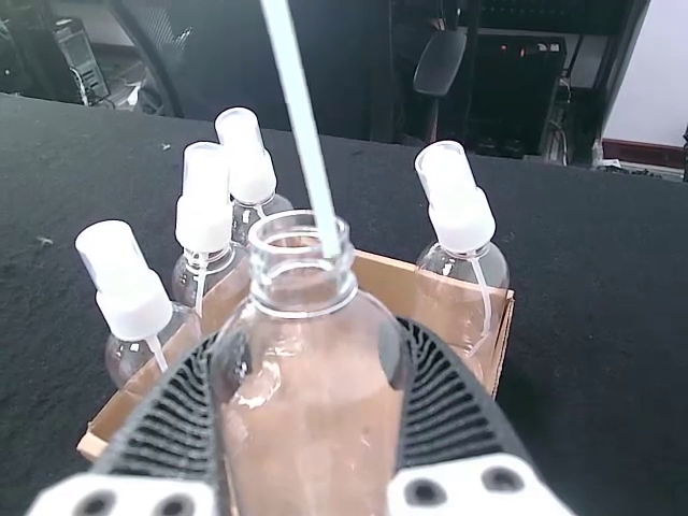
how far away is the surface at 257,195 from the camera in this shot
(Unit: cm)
approx. 24.0cm

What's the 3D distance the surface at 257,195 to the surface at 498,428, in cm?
approx. 17.7cm

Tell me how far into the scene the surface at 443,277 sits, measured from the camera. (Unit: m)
approx. 0.212m

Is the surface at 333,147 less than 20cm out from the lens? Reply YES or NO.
NO

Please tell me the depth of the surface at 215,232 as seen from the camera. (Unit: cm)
approx. 20.3cm

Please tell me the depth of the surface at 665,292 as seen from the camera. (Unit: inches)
approx. 11.9in

